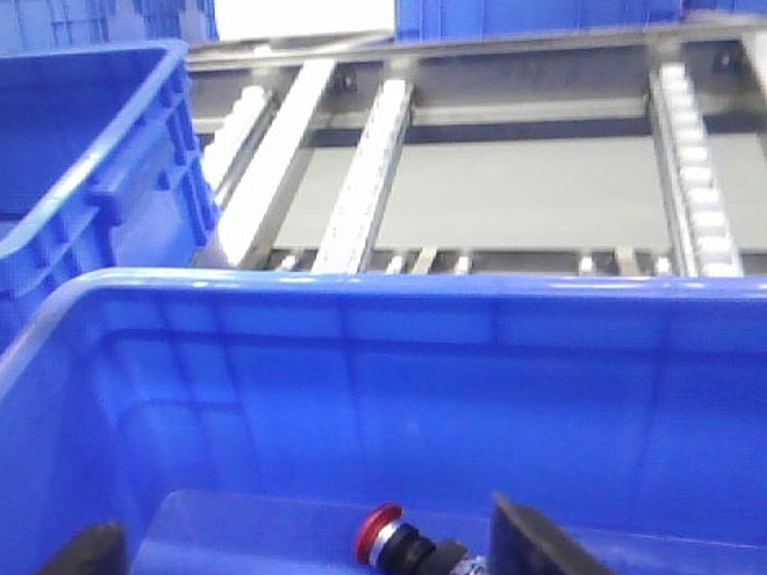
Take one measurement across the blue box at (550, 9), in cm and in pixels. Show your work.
Actual size ≈ 41.3 cm
Edge pixels: (397, 9), (680, 9)
Size in pixels = 680 - 397 = 283 px
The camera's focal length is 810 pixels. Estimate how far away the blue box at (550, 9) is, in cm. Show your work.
Distance = focal length · actual size / size in pixels = 810 · 41.3 / 283 = 118.2 cm
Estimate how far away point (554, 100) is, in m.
0.950
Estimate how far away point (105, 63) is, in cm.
68.1
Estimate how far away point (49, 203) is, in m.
0.481
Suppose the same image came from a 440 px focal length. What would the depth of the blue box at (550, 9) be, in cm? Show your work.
Distance = focal length · actual size / size in pixels = 440 · 41.3 / 283 = 64.2 cm
